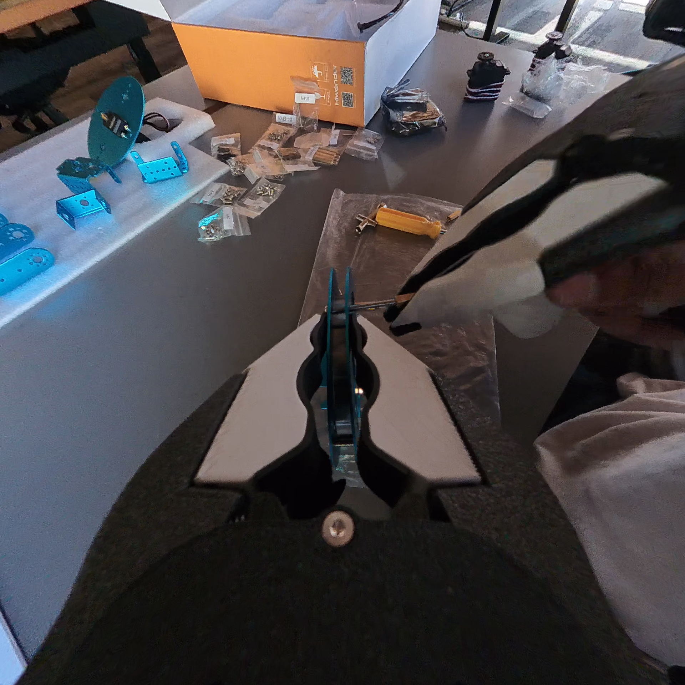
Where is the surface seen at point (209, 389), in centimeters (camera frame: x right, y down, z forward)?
(-11.3, 4.0, 24.4)

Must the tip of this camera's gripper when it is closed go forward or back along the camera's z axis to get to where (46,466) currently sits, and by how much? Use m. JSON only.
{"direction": "forward", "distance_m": 0.070}

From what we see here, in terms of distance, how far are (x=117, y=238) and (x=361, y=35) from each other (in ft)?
1.469

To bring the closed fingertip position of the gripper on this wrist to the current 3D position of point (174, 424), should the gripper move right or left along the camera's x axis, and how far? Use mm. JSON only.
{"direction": "left", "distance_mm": 136}

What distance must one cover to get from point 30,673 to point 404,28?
617 mm

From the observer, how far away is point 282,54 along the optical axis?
0.365 metres

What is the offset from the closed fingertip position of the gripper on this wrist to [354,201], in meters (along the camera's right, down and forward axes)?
(0.014, -0.151, 0.185)

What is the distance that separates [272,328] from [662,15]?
7.691 feet

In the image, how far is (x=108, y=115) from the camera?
0.365 meters

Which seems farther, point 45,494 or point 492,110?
point 492,110

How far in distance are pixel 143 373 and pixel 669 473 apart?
1.255ft

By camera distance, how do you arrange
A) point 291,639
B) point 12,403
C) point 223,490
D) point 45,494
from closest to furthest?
point 291,639 < point 223,490 < point 45,494 < point 12,403

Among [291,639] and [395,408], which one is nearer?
[291,639]

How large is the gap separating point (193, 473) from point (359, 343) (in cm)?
7.2

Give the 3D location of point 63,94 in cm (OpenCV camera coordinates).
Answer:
(-190.9, -170.1, 196.7)

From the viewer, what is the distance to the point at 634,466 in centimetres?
18.6

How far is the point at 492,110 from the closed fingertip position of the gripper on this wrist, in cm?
45.8

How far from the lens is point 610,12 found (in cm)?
227.0

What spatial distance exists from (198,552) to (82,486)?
0.818 feet

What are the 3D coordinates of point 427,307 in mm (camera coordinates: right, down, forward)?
(38, -16, 130)

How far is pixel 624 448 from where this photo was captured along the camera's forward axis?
203mm

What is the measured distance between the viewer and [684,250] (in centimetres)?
11.1

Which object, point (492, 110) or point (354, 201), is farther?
point (492, 110)

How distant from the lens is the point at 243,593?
0.044 meters

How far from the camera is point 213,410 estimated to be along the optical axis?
80 millimetres

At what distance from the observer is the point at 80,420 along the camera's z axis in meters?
0.238

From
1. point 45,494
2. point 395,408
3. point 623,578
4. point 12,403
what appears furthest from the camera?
point 12,403
